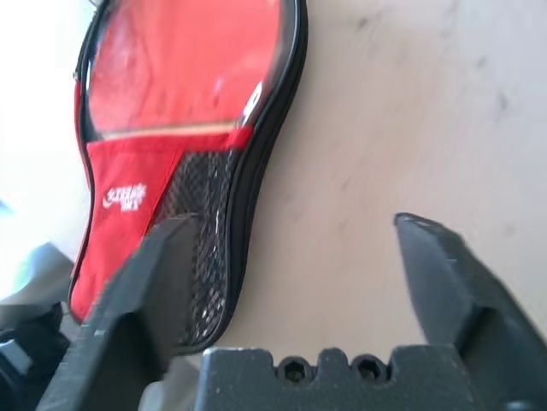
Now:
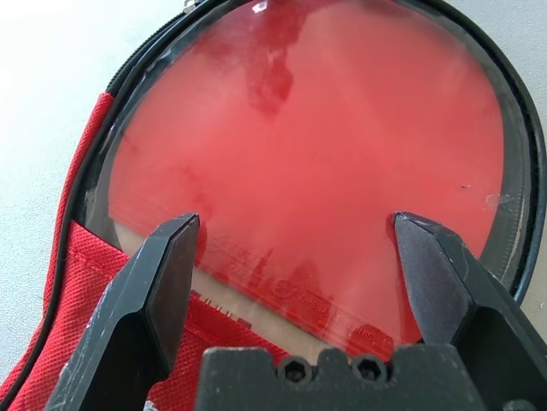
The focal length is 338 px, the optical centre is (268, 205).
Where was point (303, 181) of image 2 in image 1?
[200, 71]
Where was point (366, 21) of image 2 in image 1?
out of view
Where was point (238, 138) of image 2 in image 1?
[159, 69]
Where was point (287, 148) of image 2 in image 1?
[186, 61]
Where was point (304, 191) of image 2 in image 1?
[202, 76]
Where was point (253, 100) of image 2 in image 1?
[160, 48]
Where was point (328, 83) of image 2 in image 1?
[196, 20]
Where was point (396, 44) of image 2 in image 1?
out of view
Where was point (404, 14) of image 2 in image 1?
out of view
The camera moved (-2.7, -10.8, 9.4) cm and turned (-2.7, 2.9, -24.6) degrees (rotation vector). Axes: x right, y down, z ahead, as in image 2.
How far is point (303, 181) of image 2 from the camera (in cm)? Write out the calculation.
Same point in image 1: (200, 71)
Lens distortion: small
Corrected for the turn = (200, 71) rotated by (2.7, -2.9, 24.6) degrees = (248, 31)
Shift in y = 31 - 181 = -150 px
Pixels from centre = 31 - 205 = -174 px
Depth = (focal length * move down - pixels from centre * move ahead) / shift = (338 * (-10.8) - (-174) * 9.4) / (-150) = (-3650.4 - (-1635.6)) / (-150) = -2014.8 / (-150) = 13.4 cm
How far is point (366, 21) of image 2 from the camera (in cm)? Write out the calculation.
Same point in image 1: out of view, so can't triangulate
Depth ≈ 15.4 cm
